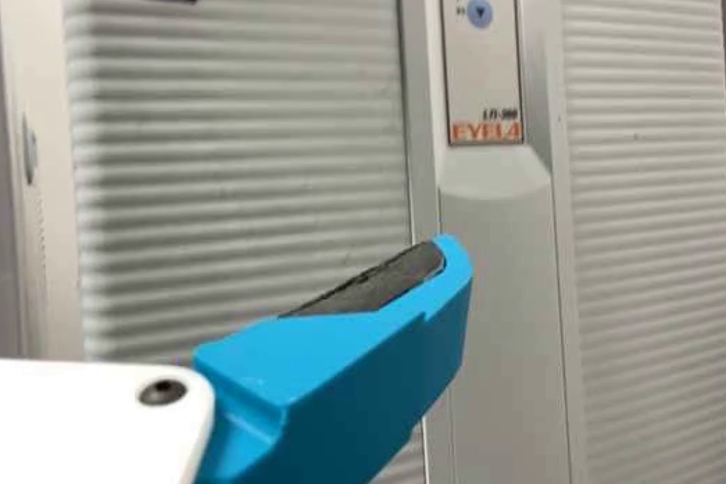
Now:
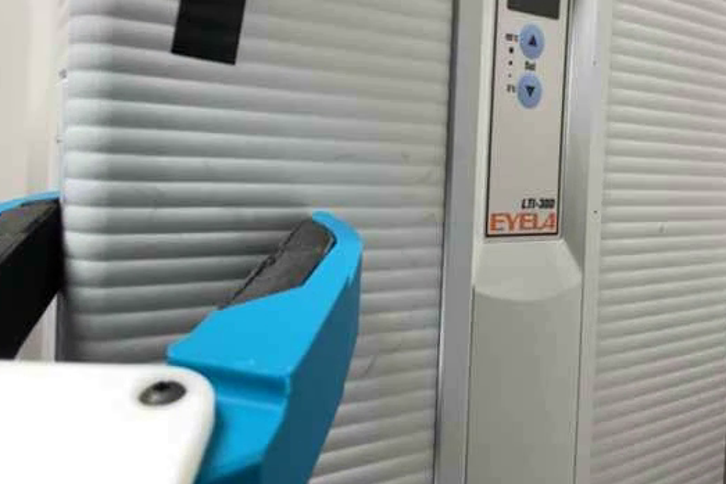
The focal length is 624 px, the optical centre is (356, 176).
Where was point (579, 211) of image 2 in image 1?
[542, 119]
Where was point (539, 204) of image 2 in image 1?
[501, 115]
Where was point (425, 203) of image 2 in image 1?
[384, 115]
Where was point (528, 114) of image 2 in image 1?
[480, 33]
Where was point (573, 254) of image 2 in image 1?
[541, 158]
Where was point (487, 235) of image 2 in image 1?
[451, 143]
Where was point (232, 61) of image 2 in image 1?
out of view
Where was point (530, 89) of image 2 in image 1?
[481, 10]
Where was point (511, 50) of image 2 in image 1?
out of view
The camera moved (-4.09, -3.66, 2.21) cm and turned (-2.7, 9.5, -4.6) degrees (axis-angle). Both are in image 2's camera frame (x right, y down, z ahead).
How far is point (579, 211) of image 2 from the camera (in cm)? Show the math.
Same point in image 1: (542, 119)
Lens distortion: small
Corrected for the turn = (542, 119) rotated by (2.7, -9.5, 4.6) degrees = (439, 102)
Disparity in x = 439 - 579 = -140 px
Pixels from centre = 439 - 356 = 83 px
Depth = (focal length * move right - pixels from centre * move ahead) / disparity = (624 * (-4.09) - 83 * 2.21) / (-140) = (-2552.16 - 183.43) / (-140) = -2735.59 / (-140) = 19.5 cm
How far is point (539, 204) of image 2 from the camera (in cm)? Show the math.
Same point in image 1: (501, 115)
Lens distortion: small
Corrected for the turn = (501, 115) rotated by (2.7, -9.5, 4.6) degrees = (401, 95)
Disparity in x = 401 - 539 = -138 px
Pixels from centre = 401 - 356 = 45 px
Depth = (focal length * move right - pixels from centre * move ahead) / disparity = (624 * (-4.09) - 45 * 2.21) / (-138) = (-2552.16 - 99.45) / (-138) = -2651.61 / (-138) = 19.2 cm
